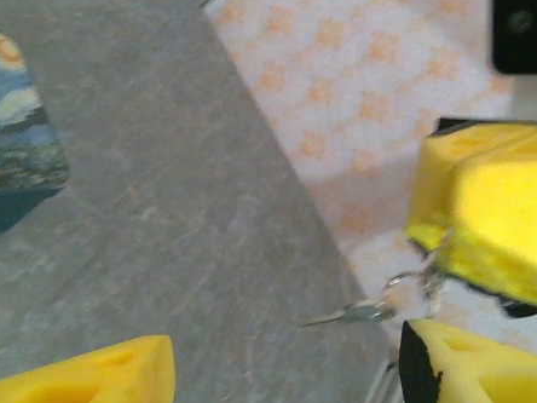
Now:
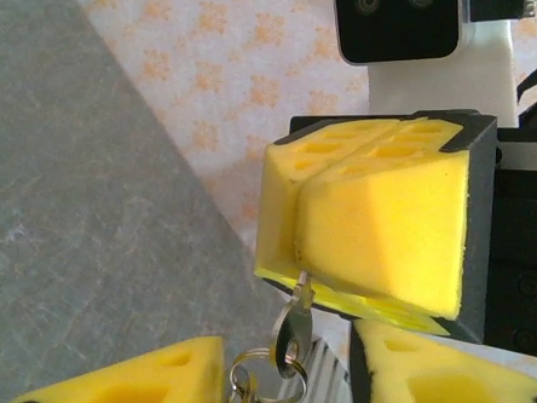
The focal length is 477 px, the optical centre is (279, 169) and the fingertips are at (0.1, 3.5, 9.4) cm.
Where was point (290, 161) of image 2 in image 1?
[446, 148]
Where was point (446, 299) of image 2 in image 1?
out of view
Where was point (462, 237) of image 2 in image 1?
out of view
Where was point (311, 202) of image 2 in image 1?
[462, 178]
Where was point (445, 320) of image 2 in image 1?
out of view
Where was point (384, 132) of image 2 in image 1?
[524, 133]
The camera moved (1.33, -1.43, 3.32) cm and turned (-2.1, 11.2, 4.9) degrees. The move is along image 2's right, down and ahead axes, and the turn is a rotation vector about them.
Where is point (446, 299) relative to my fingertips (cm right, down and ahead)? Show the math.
In image 1: out of view, so can't triangulate
Estimated depth: about 9.1 cm
Right of the camera = (x - centre x) * depth / focal length = (446 - 279) * 9.1 / 477 = 3.2 cm
Down from the camera = (y - centre y) * depth / focal length = (299 - 169) * 9.1 / 477 = 2.5 cm
From the fingertips = (right, down, depth) - fingertips = (3.2, 2.5, 9.1) - (0.1, 3.5, 9.4) = (3.1, -1.0, -0.3) cm
Would closing now pinch that exact spot? maybe
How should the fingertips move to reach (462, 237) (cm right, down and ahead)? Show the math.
In image 1: out of view, so can't triangulate
Estimated depth: about 9.3 cm
Right of the camera = (x - centre x) * depth / focal length = (462 - 279) * 9.3 / 477 = 3.6 cm
Down from the camera = (y - centre y) * depth / focal length = (237 - 169) * 9.3 / 477 = 1.3 cm
From the fingertips = (right, down, depth) - fingertips = (3.6, 1.3, 9.3) - (0.1, 3.5, 9.4) = (3.5, -2.2, -0.1) cm
Would closing now pinch that exact spot? no
